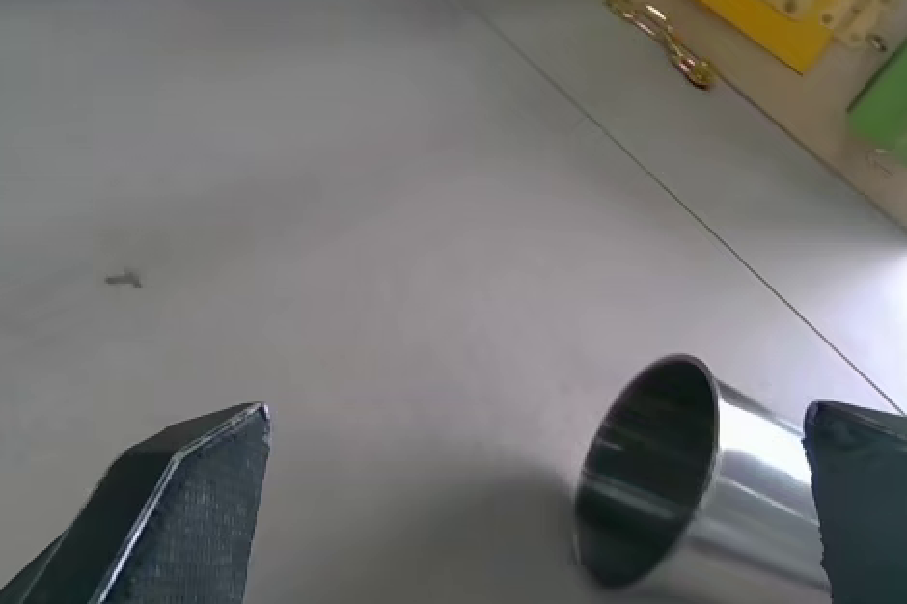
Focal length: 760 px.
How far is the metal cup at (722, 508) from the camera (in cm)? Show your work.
Physical size ≈ 4.7 cm
Edge pixels: (699, 600), (750, 400)
Size in pixels = √((750 - 699)² + (600 - 400)²) = 206 px
Distance = focal length × physical size / size in pixels = 760 × 4.7 / 206 = 17.3 cm
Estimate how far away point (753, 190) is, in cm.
33.2
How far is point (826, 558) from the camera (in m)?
0.093
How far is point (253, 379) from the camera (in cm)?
19.0
